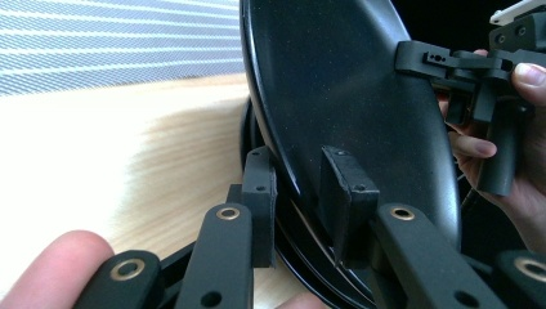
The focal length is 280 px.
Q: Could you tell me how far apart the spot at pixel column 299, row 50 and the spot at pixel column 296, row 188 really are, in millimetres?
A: 104
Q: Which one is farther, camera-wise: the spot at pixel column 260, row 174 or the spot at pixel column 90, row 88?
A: spot at pixel column 90, row 88
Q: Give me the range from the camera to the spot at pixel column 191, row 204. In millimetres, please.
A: 167
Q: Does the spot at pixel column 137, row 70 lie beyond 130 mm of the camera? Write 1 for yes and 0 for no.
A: 1
